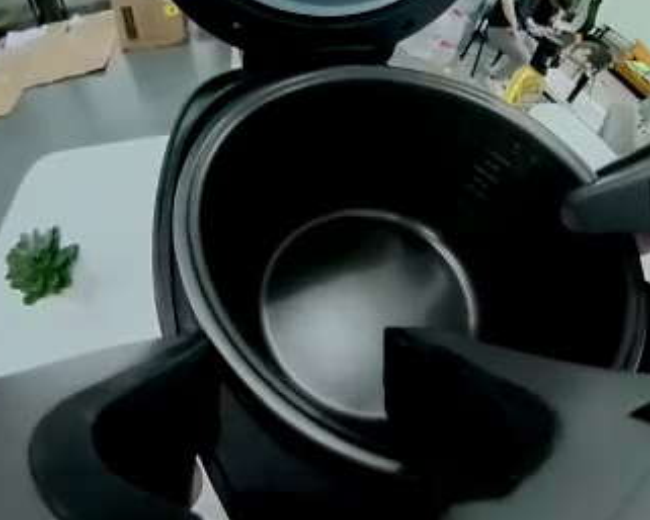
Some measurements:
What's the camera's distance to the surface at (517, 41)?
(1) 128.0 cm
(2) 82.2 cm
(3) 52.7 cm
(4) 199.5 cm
4

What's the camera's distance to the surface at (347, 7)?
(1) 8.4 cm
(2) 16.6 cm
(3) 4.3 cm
2

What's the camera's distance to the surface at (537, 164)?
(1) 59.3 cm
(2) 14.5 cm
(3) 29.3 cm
2

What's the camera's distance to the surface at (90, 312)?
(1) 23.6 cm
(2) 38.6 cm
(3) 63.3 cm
1

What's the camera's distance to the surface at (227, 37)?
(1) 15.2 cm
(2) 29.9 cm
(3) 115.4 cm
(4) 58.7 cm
1

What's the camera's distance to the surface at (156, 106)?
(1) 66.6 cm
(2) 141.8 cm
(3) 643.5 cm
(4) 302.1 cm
2

